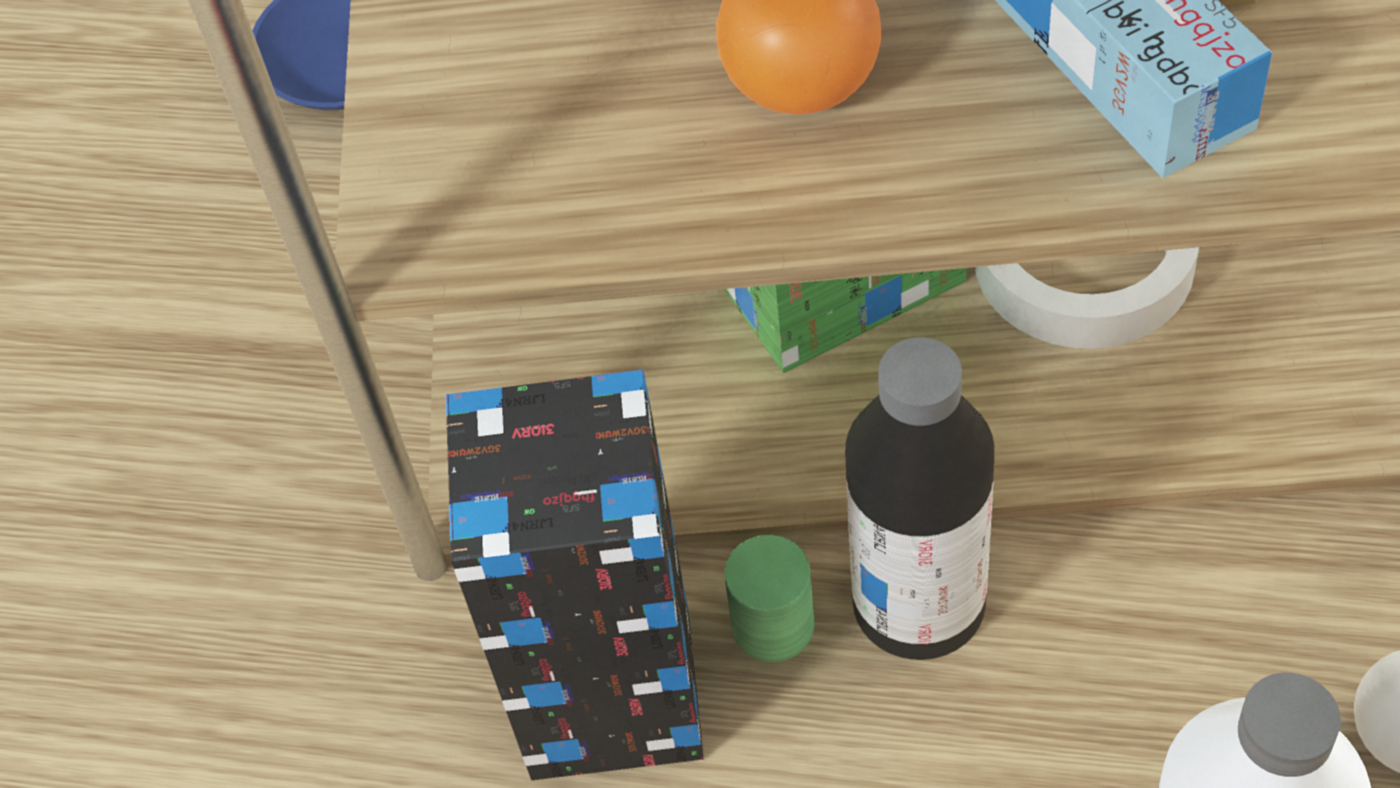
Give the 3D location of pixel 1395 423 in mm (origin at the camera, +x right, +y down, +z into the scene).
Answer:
(304, 13, 934)

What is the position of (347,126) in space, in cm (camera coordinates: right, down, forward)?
(-13.8, -10.4, 83.4)

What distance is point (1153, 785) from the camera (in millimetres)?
861

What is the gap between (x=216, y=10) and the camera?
646mm

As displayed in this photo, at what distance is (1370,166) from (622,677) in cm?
33.6

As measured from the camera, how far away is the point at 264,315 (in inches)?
40.60

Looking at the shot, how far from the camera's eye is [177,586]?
3.119 feet

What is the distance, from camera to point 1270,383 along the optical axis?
0.95m

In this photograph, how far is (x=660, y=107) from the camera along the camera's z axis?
2.710 ft

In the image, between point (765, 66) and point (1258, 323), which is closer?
point (765, 66)

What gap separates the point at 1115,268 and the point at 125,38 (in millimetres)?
539

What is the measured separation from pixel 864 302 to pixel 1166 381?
139 mm

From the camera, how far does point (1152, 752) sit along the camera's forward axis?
869 mm

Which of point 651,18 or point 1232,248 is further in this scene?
point 1232,248

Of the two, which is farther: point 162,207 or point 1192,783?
point 162,207

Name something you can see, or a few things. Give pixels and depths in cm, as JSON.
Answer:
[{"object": "cylinder", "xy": [770, 597], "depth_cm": 86.9}]

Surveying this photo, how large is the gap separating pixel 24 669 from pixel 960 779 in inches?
16.06

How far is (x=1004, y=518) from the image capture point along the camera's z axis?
93.5 cm
